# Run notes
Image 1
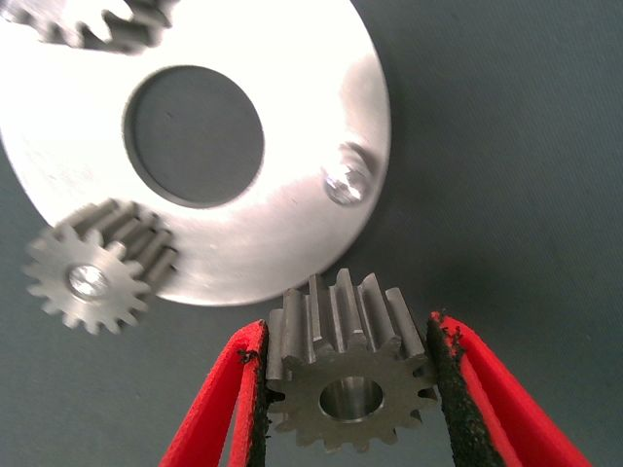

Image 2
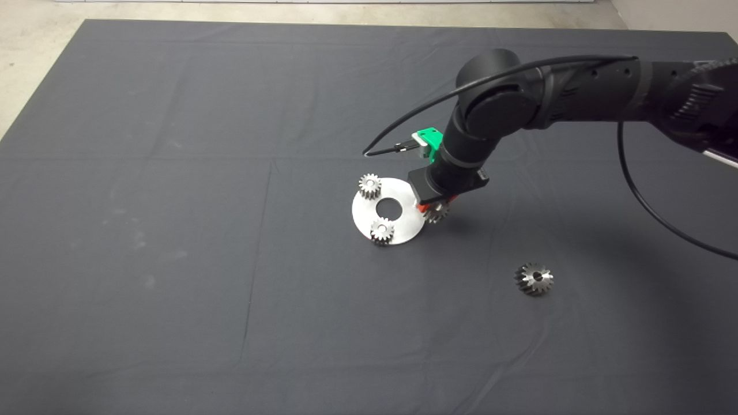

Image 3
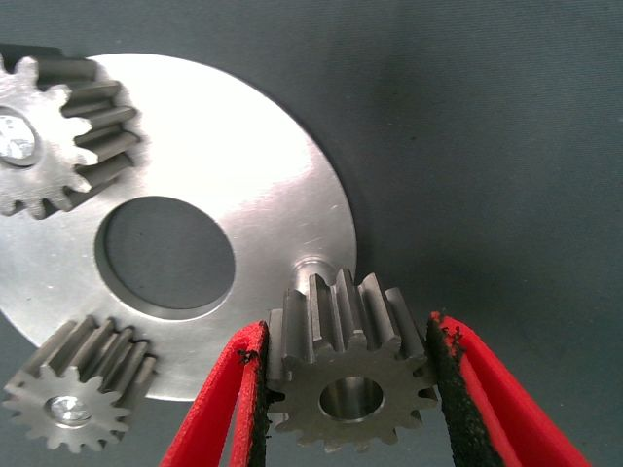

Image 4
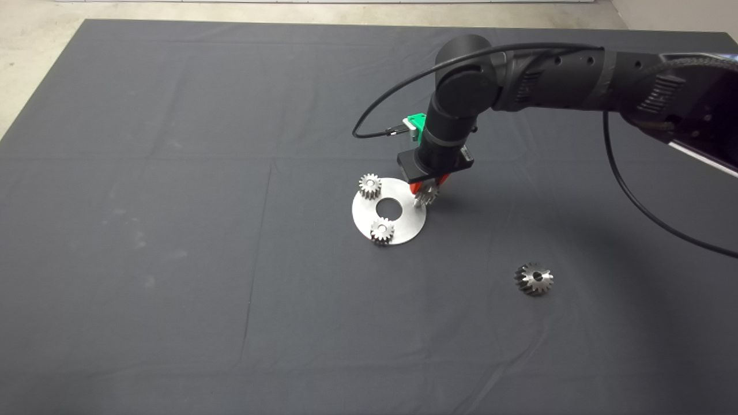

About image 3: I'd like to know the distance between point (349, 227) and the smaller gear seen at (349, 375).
2.3 inches
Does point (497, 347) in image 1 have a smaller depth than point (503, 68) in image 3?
no
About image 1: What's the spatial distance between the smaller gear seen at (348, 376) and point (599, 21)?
5.5 inches
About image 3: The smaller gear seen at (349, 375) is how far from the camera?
3.3 inches
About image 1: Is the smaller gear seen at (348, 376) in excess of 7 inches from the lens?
no
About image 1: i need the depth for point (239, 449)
2.4 inches
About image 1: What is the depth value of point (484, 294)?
6.5 inches
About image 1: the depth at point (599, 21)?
4.9 inches
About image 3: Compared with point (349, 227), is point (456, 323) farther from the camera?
no
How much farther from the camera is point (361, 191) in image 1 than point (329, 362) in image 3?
1.7 inches
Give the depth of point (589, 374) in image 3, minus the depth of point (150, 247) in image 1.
1.6 inches
